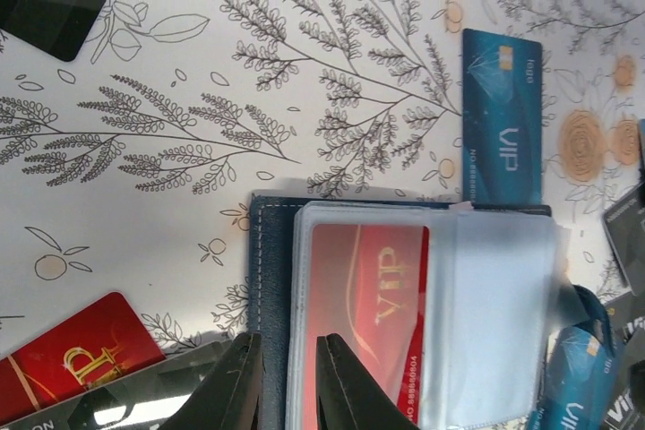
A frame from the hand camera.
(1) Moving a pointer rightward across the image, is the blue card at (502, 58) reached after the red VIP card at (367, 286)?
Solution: yes
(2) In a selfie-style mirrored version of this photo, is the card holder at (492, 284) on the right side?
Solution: no
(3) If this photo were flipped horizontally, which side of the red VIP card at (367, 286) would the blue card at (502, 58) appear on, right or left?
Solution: left
